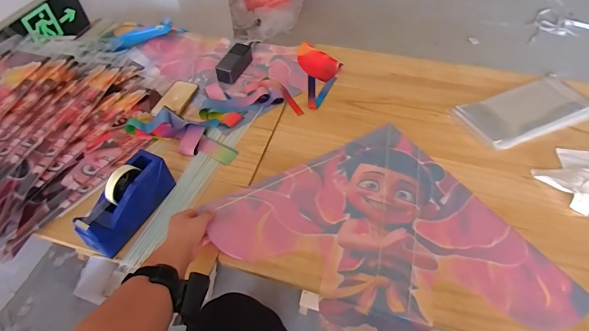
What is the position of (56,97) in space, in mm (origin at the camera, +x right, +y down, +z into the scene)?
(-593, -169, 870)

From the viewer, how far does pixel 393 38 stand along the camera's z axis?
83.32 inches

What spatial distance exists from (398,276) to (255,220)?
294mm

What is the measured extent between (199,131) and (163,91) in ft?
0.708

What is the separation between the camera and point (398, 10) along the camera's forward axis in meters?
2.181

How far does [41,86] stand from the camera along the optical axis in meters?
0.838

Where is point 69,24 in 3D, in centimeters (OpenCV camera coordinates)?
(-71.7, -44.8, 110.9)

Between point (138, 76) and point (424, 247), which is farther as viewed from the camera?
point (138, 76)

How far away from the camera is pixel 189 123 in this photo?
0.863 meters

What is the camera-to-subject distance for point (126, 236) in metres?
0.692

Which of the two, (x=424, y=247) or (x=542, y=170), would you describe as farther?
(x=542, y=170)

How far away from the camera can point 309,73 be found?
103.4cm

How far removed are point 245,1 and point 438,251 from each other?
1.779 metres

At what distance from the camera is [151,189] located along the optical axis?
2.366 feet

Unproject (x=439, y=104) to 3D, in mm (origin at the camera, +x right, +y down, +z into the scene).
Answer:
(379, -160, 946)

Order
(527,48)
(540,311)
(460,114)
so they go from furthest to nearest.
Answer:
(527,48), (460,114), (540,311)

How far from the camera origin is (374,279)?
0.663 metres

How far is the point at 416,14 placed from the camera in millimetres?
2150

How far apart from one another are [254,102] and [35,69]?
53.1 centimetres

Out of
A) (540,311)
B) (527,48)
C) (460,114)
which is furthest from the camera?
(527,48)

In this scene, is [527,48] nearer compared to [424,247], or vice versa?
[424,247]

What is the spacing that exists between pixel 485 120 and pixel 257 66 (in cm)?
64.0

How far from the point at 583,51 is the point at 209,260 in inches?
83.59
